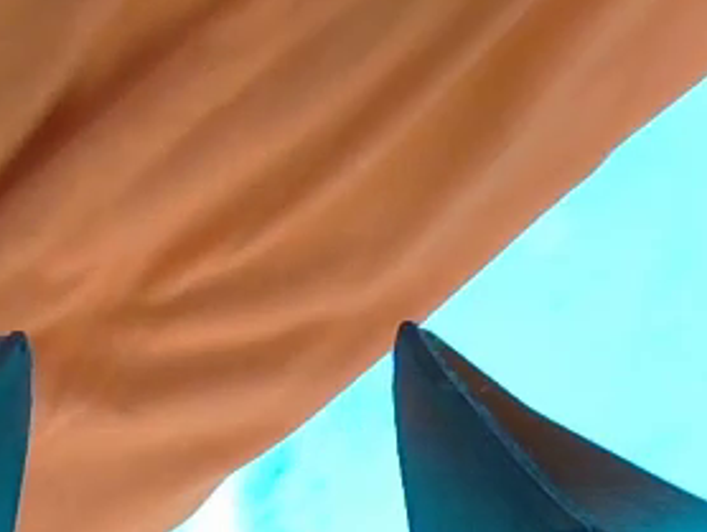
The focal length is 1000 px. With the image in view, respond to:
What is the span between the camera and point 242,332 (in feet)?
0.74

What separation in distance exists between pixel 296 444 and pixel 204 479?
2.6 centimetres

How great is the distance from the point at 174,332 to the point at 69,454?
0.04 meters

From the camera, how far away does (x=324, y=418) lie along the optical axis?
9.92 inches

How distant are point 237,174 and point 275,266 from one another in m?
0.02

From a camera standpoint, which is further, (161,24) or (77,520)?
(77,520)

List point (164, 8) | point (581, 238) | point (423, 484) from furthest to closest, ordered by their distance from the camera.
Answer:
1. point (581, 238)
2. point (164, 8)
3. point (423, 484)

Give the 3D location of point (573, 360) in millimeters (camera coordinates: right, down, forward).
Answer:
(56, 24, 270)

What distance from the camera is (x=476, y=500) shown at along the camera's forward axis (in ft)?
0.35

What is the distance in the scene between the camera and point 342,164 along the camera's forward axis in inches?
8.40

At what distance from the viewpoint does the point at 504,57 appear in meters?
0.22

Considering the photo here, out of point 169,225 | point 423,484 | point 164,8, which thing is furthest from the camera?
point 169,225

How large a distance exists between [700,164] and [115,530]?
0.17 m

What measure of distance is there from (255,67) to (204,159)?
22 mm

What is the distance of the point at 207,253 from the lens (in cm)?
21.5

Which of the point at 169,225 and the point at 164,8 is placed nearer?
the point at 164,8

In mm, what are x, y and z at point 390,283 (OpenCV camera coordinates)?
(8, 4, 230)

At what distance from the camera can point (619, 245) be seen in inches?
10.16

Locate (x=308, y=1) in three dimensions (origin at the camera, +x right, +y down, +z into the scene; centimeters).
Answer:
(-0.9, -5.3, 19.9)

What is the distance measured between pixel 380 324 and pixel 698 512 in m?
0.14

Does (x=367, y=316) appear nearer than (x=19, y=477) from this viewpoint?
No

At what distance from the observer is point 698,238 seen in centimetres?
26.5

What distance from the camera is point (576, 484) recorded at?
0.314ft
